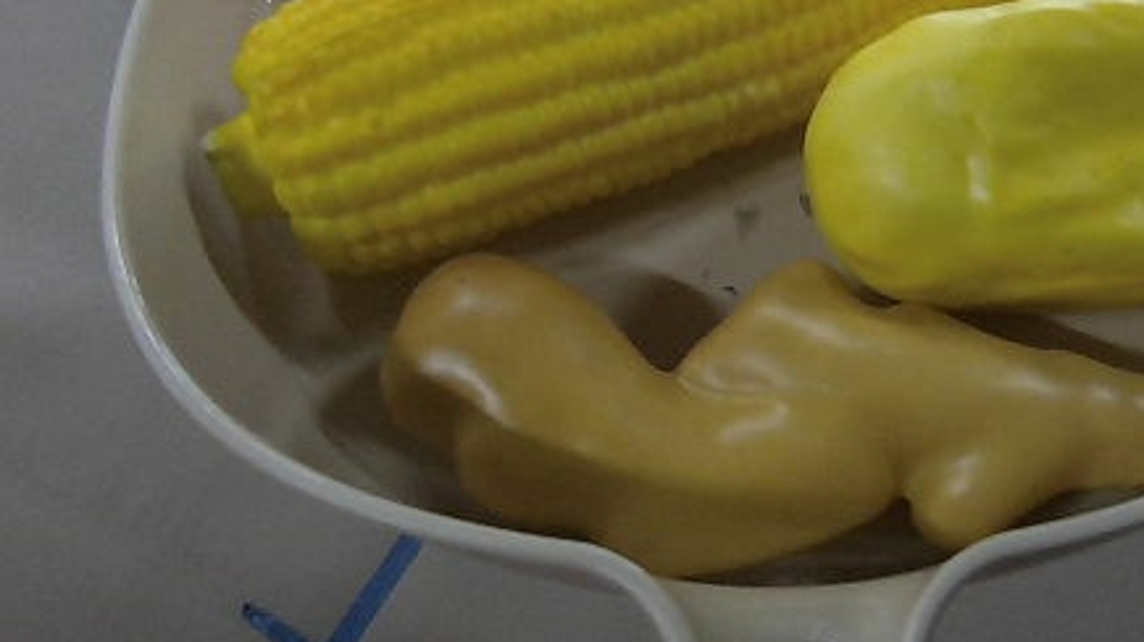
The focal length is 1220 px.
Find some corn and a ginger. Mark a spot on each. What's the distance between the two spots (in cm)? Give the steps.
Corn: pixel (445, 98), depth ≈ 19.8 cm
Ginger: pixel (821, 409), depth ≈ 18.2 cm
Offset in the image plane ≈ 7.7 cm
Depth offset = 19.8 - 18.2 = 1.6 cm
Distance = sqrt(offset in the image plane^2 + depth offset^2) = sqrt(7.7^2 + 1.6^2) = 7.9 cm
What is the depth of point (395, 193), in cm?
20.1
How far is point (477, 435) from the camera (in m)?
0.184
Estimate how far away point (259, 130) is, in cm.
19.8
